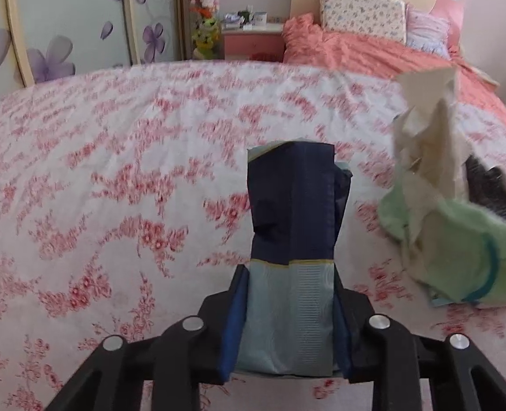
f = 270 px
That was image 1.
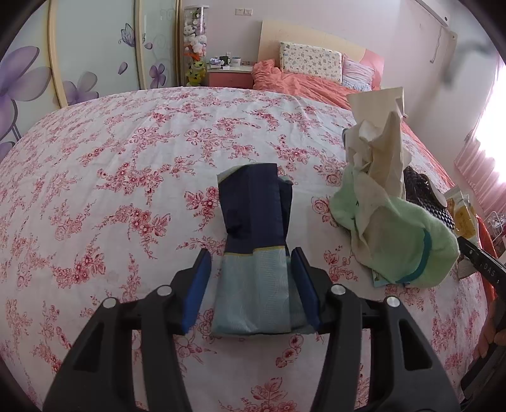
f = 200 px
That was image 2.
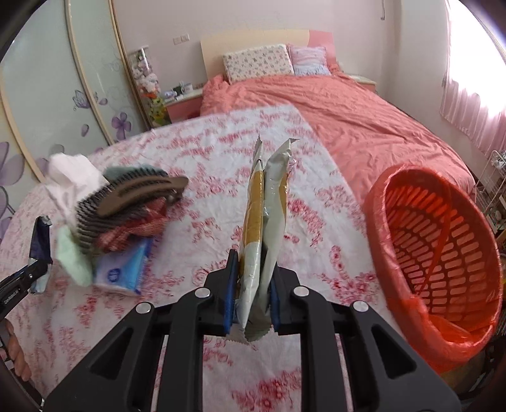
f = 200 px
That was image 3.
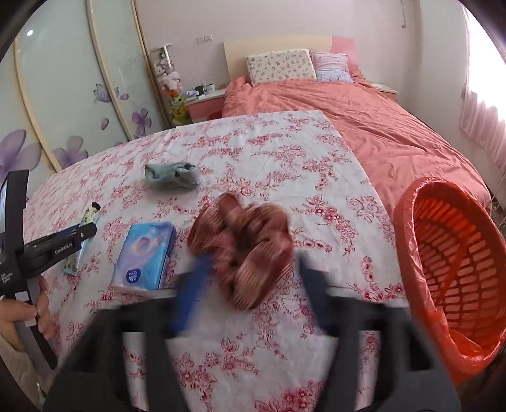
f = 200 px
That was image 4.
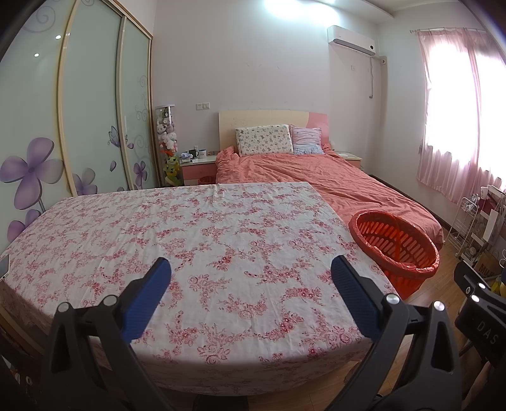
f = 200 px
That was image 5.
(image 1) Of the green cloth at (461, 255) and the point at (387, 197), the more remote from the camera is the point at (387, 197).
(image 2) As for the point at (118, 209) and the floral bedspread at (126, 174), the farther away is the floral bedspread at (126, 174).
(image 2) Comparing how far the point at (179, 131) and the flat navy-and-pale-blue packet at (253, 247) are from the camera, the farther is the point at (179, 131).
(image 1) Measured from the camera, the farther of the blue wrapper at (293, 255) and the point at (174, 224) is the point at (174, 224).
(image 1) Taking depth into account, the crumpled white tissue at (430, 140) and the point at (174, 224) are 16.8 cm apart.
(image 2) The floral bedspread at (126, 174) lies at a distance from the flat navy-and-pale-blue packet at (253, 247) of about 15.2 cm.
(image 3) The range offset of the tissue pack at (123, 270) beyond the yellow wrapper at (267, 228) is 3.9 cm.
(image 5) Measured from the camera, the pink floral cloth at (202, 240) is 39.1 cm away.
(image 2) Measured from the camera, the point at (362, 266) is 13.3 cm away.
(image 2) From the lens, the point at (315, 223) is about 15.5 cm away.
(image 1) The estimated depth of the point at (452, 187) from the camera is 12.0 cm.
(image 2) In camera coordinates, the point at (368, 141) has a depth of 9.9 cm.
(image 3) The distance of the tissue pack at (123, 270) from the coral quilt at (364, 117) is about 119.1 cm.
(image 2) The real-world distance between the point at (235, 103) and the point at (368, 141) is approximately 24.7 cm.
